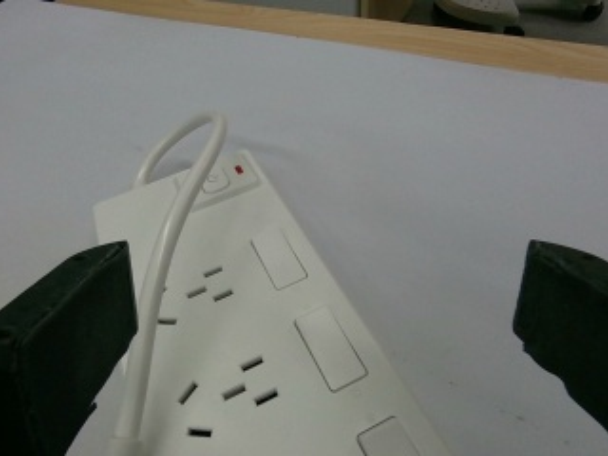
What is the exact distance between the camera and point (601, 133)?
0.799 feet

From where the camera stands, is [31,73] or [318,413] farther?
[31,73]

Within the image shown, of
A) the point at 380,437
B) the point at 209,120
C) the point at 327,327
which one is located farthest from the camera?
the point at 209,120

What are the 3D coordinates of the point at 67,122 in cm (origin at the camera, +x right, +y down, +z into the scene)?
(-17.5, -7.8, 29.7)

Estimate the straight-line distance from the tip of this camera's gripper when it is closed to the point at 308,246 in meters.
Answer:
0.060

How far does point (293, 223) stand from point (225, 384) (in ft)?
0.242

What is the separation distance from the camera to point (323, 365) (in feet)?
0.454

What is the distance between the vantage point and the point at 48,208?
237mm

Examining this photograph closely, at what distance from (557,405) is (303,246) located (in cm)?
10.9

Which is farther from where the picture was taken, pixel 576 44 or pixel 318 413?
pixel 576 44

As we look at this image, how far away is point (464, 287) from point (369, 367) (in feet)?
0.230

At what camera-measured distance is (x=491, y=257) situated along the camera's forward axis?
19.3 cm

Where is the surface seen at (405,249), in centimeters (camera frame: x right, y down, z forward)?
(4.8, 1.0, 19.9)

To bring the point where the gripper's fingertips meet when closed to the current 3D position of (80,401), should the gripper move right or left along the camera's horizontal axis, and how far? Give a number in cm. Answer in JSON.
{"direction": "left", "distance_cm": 4.3}

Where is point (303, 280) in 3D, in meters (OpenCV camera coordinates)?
(0.000, 0.020, 0.161)

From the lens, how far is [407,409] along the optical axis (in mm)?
128

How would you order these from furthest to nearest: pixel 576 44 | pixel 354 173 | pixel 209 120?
pixel 576 44 → pixel 354 173 → pixel 209 120

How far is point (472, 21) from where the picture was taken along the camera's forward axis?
5.223 feet

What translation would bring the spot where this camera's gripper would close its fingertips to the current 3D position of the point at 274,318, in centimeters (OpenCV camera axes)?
(-1.5, 2.7, 3.9)

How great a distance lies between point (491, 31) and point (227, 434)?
1.823 m

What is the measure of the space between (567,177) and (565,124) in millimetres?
48

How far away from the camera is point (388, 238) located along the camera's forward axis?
0.671ft

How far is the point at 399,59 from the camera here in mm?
317

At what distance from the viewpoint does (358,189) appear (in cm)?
22.9

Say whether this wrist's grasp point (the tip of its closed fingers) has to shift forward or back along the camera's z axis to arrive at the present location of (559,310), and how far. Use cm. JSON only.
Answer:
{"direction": "back", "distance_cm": 3.2}

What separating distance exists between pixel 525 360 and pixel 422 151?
0.424 ft

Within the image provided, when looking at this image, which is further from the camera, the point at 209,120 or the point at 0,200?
the point at 0,200
